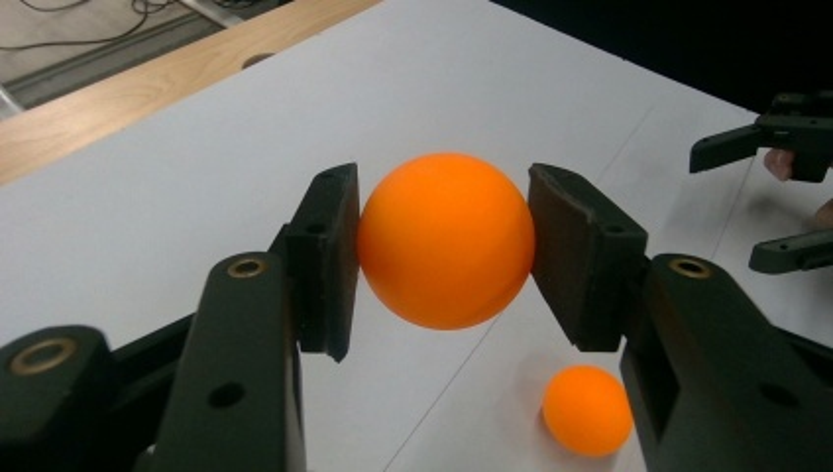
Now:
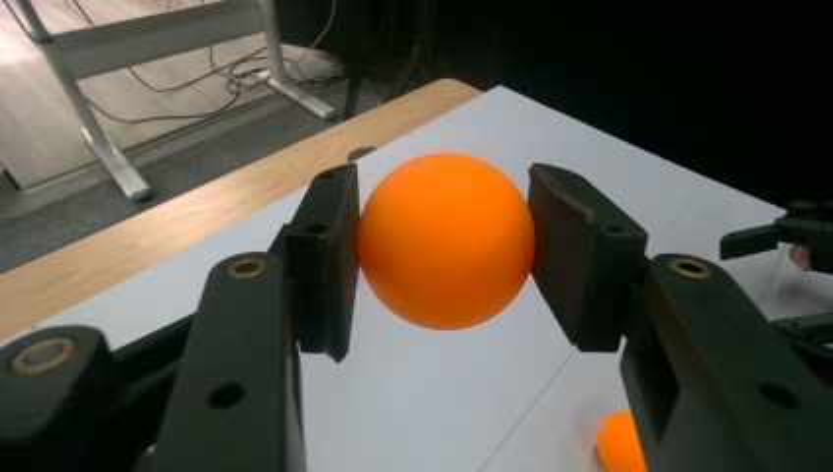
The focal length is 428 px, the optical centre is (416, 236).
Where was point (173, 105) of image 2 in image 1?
[65, 28]
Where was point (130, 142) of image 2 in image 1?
[14, 74]
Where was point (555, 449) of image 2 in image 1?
[491, 418]
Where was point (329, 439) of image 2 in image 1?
hidden
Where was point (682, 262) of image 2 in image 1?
on the gripper
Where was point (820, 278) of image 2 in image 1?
[797, 188]
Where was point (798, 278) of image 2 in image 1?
[770, 189]
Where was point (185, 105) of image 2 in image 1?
[81, 28]
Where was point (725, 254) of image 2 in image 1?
[696, 166]
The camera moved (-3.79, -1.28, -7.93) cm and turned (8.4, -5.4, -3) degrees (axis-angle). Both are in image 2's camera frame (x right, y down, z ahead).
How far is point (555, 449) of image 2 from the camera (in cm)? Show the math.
Match in image 1: (491, 418)
Lens distortion: small
Without the rotation = (491, 418) rotated by (-8.4, 5.4, 3) degrees = (529, 508)
Parallax in y = 508 − 449 = 59 px
Pixels from centre = 508 − 236 = 272 px
Depth = (focal length × move down − pixels from centre × move ahead) ÷ parallax = (428 × (-1.28) − 272 × (-7.93)) ÷ 59 = (-547.84 − (-2156.96)) ÷ 59 = 1609.12 ÷ 59 = 27.3 cm
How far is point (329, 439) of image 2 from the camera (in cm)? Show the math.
Match in image 1: hidden, so can't triangulate
Depth ≈ 27.1 cm
